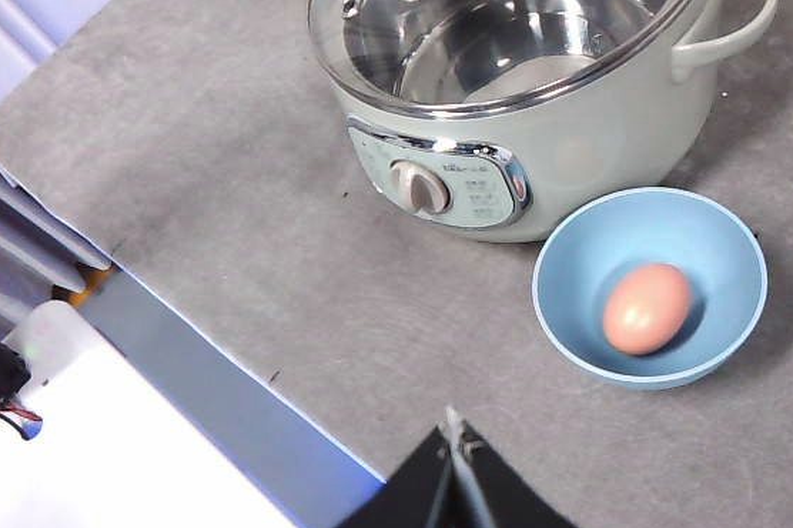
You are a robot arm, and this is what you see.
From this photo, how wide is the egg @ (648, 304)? 5.7 centimeters
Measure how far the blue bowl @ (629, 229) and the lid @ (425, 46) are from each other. 21.4 centimeters
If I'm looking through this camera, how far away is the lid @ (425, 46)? 47.7 centimeters
